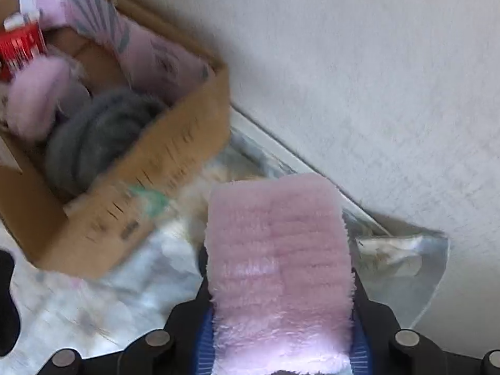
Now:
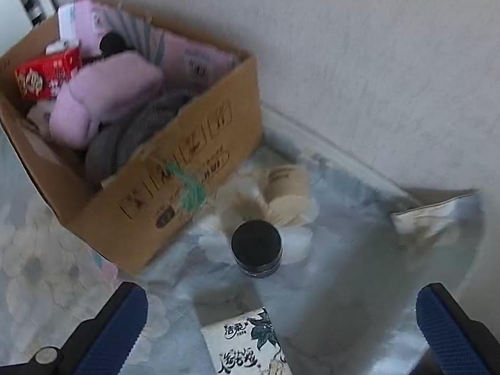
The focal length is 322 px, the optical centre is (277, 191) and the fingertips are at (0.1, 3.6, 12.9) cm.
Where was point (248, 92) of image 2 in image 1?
[218, 102]
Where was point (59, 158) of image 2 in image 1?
[17, 155]
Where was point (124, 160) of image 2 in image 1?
[86, 178]
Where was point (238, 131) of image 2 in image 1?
[205, 138]
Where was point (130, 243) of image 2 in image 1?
[95, 259]
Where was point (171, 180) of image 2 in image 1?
[135, 199]
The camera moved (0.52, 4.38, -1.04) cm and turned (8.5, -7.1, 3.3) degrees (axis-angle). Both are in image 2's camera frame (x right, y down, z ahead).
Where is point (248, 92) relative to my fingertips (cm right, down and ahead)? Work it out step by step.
Same point in image 1: (218, 102)
Lens distortion: small
Without the rotation = (218, 102) rotated by (-8.5, 7.1, -3.3) degrees = (256, 155)
Parallax in y = 155 − 92 = 63 px
Pixels from centre = 155 − 191 = -36 px
Depth = (focal length × move down − pixels from centre × move ahead) / parallax = (322 × 4.38 − (-36) × (-1.04)) / 63 = (1410.36 − 37.44) / 63 = 1372.92 / 63 = 21.8 cm
Right of the camera ≈ -2.0 cm
Down from the camera ≈ -6.9 cm
Offset = (right, down, depth) − fingertips = (-2.0, -6.9, 21.8) − (0.1, 3.6, 12.9) = (-2.1, -10.5, 8.9) cm
Would closing now pinch that exact spot? no
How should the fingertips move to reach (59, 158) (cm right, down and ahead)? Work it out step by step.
Same point in image 1: (17, 155)
Lens distortion: large, but it mostly cancels out here
Without the rotation = (17, 155) rotated by (-8.5, 7.1, -3.3) degrees = (77, 217)
Parallax in y = 217 − 158 = 59 px
Pixels from centre = 217 − 191 = 26 px
Depth = (focal length × move down − pixels from centre × move ahead) / parallax = (322 × 4.38 − 26 × (-1.04)) / 59 = (1410.36 − (-27.04)) / 59 = 1437.4 / 59 = 24.4 cm
Right of the camera ≈ -19.9 cm
Down from the camera ≈ -3.0 cm
Offset = (right, down, depth) − fingertips = (-19.9, -3.0, 24.4) − (0.1, 3.6, 12.9) = (-20.0, -6.6, 11.5) cm
Would closing now pinch that exact spot? no
